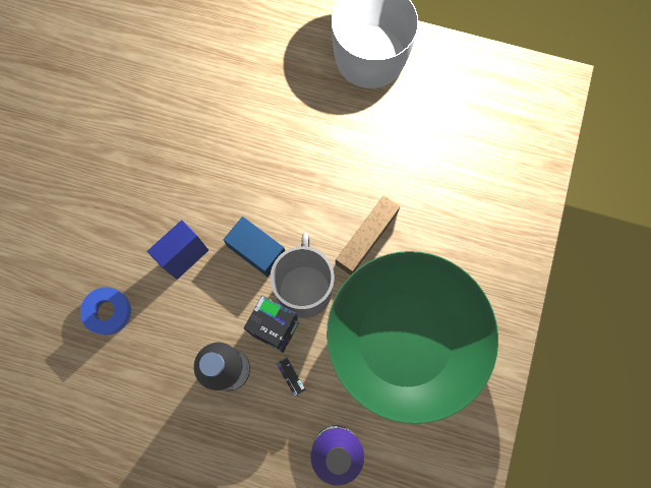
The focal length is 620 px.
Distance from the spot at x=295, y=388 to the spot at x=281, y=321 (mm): 116
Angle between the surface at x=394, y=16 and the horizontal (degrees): 85
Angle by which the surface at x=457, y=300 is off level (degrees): 46
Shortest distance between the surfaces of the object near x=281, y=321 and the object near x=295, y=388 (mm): 11
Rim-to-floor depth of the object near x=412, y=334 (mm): 73
